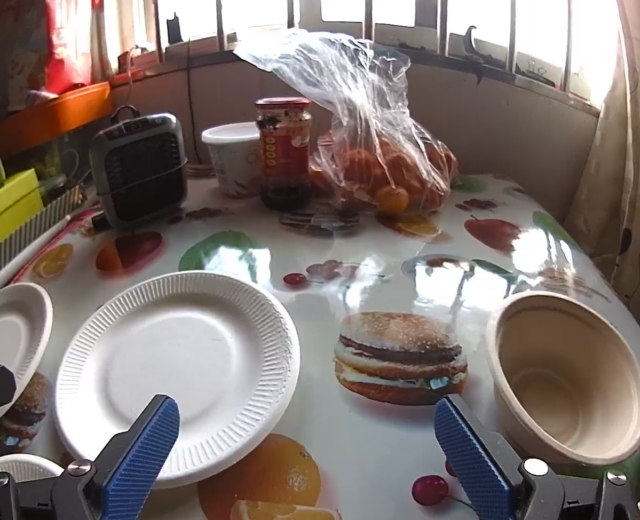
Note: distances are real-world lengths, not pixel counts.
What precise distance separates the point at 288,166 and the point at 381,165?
0.108 m

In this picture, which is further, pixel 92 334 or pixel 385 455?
pixel 92 334

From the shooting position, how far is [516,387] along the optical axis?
0.587ft

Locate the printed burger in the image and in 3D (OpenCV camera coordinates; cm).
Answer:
(401,356), at (5.6, 6.4, 21.2)

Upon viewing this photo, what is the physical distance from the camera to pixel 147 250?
12.75 inches

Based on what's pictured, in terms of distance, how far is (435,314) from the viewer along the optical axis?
0.248 meters

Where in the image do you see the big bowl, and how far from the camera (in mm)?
(567, 375), 177 mm

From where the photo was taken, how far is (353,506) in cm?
12.8

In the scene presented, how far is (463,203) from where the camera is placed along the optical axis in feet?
1.445

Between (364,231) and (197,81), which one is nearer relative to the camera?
(364,231)

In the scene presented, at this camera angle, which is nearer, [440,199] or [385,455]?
[385,455]

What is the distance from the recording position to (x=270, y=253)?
1.035 feet

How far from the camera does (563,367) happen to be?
0.589ft

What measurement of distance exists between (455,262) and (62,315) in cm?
38.9

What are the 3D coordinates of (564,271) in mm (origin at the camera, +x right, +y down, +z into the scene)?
(277, 2, 298)

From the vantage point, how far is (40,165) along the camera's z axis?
467mm

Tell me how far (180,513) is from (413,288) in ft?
0.792

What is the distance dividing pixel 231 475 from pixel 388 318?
157 millimetres

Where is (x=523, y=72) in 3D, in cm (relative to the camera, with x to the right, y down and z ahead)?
(41.7, -40.1, 49.9)
